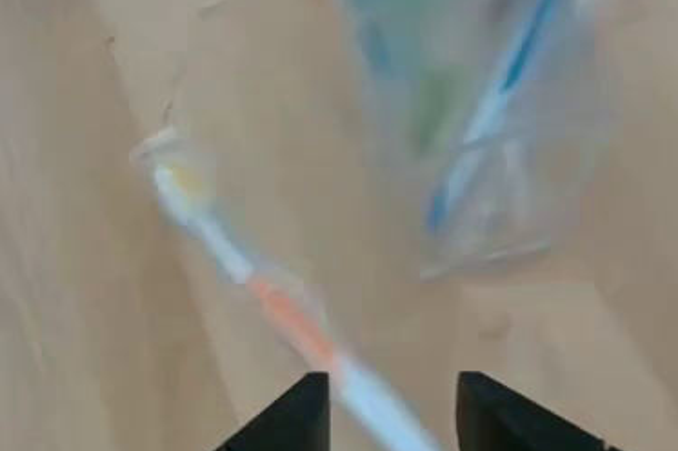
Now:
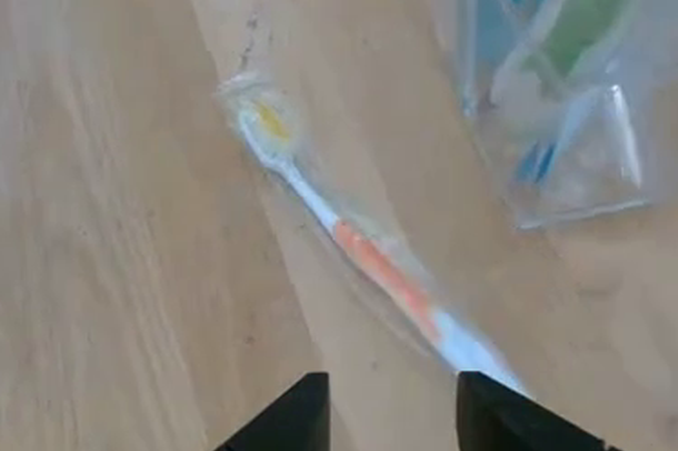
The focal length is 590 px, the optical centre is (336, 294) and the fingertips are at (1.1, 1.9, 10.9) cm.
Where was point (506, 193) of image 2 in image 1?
[410, 243]
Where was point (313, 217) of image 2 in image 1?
[227, 271]
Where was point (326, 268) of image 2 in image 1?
[238, 318]
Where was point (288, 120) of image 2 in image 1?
[203, 175]
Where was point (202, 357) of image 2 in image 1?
[121, 409]
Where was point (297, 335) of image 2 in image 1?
[211, 383]
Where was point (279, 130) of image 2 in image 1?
[194, 184]
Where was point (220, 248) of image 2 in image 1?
[139, 301]
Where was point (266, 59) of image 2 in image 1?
[184, 114]
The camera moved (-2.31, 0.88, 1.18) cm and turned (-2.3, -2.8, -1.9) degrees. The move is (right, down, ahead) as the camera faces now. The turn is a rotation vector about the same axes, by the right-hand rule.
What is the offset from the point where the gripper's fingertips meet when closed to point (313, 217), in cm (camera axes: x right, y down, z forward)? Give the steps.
In image 1: (227, 271)
Lens distortion: small
With the camera's turn undone = (227, 271) rotated by (2.3, 2.8, 1.9) degrees = (258, 244)
Parallax in x = 258 - 313 = -55 px
Pixels from centre = 258 - 336 = -78 px
Depth = (focal length · move right - pixels from centre · move ahead) / parallax = (590 · (-2.31) - (-78) · 1.18) / (-55) = (-1362.9 - (-92.04)) / (-55) = -1270.86 / (-55) = 23.1 cm
Right of the camera = (x - centre x) · depth / focal length = (313 - 336) · 23.1 / 590 = -0.9 cm
Down from the camera = (y - centre y) · depth / focal length = (217 - 294) · 23.1 / 590 = -3.0 cm
Offset = (right, down, depth) - fingertips = (-0.9, -3.0, 23.1) - (1.1, 1.9, 10.9) = (-2.0, -4.9, 12.2) cm
Would closing now pinch that exact spot? no
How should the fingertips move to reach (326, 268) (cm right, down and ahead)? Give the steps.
In image 1: (238, 318)
Lens distortion: small
With the camera's turn undone = (238, 318) rotated by (2.3, 2.8, 1.9) degrees = (267, 291)
Parallax in x = 267 - 326 = -59 px
Pixels from centre = 267 - 336 = -69 px
Depth = (focal length · move right - pixels from centre · move ahead) / parallax = (590 · (-2.31) - (-69) · 1.18) / (-59) = (-1362.9 - (-81.42)) / (-59) = -1281.48 / (-59) = 21.7 cm
Right of the camera = (x - centre x) · depth / focal length = (326 - 336) · 21.7 / 590 = -0.4 cm
Down from the camera = (y - centre y) · depth / focal length = (268 - 294) · 21.7 / 590 = -1.0 cm
Offset = (right, down, depth) - fingertips = (-0.4, -1.0, 21.7) - (1.1, 1.9, 10.9) = (-1.5, -2.9, 10.8) cm
Would closing now pinch that exact spot? no
